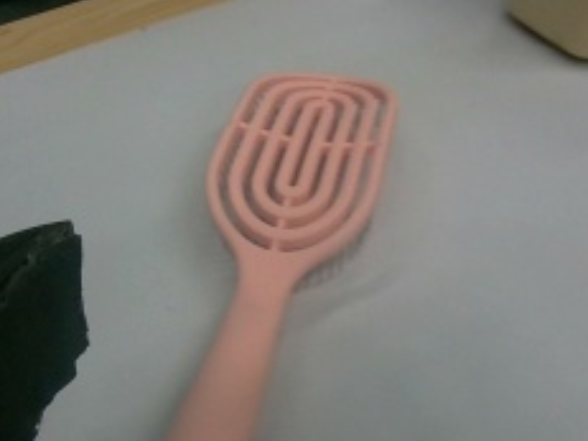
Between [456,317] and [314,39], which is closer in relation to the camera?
[456,317]

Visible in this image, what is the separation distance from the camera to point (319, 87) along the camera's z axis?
0.267 metres

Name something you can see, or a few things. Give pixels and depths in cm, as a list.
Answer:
- pink plastic vented hairbrush (273, 266): 21.1 cm

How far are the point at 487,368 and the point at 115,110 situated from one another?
23.4 cm

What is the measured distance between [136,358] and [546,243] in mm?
180

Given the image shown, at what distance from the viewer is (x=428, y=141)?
11.19 inches

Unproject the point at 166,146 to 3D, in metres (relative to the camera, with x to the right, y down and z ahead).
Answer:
(-0.067, -0.039, 0.292)

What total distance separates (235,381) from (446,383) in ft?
0.262

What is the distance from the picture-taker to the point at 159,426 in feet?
0.657

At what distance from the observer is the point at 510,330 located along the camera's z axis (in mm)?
216

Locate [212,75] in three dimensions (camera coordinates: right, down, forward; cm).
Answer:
(-4.8, -8.6, 32.9)

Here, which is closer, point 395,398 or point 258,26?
point 395,398

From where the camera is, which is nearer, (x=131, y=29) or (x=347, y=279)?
(x=347, y=279)

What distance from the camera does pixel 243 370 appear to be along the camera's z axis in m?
0.183

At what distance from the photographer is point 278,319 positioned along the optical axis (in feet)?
0.660

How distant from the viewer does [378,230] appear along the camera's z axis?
0.821 feet

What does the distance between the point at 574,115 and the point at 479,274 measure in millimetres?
119

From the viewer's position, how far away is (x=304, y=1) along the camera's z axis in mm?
374
